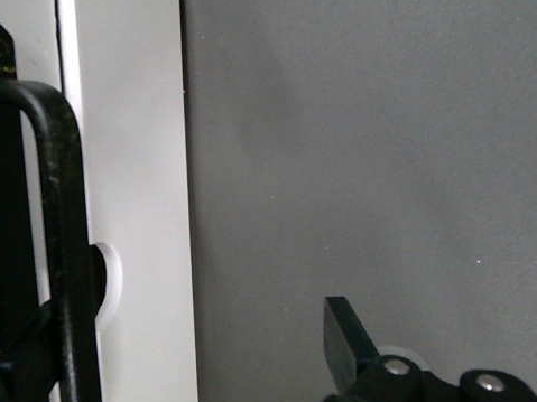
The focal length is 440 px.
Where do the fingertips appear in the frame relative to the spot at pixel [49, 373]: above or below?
above

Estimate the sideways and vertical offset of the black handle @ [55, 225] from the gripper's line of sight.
0.040 meters left / 0.047 meters up

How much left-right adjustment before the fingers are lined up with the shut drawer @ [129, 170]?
0.037 meters left

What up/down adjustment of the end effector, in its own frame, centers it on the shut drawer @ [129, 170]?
0.054 meters up

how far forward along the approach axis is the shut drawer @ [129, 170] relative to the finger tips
0.051 meters

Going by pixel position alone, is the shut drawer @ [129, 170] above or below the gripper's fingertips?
above

